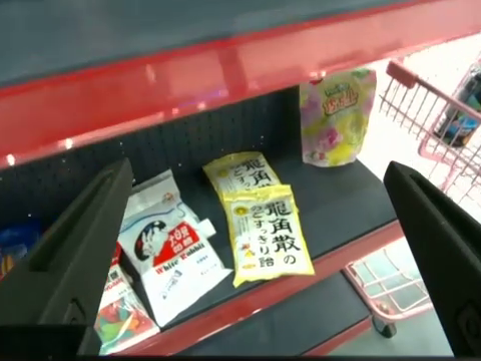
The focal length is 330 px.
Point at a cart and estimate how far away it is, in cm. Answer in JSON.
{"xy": [387, 277], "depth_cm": 96.5}
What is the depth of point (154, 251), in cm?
52.3
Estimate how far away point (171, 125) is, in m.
0.60
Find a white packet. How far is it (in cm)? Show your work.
Pixel: (174, 260)
Endpoints: (134, 266), (200, 226)
Size in the image = sqrt((200 - 134)**2 + (266 - 226)**2) = 77 px
Real size ~ 12.3 cm
Depth = focal length * real size / size in the image = 330 * 12.3 / 77 = 52.7 cm
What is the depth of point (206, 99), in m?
0.22
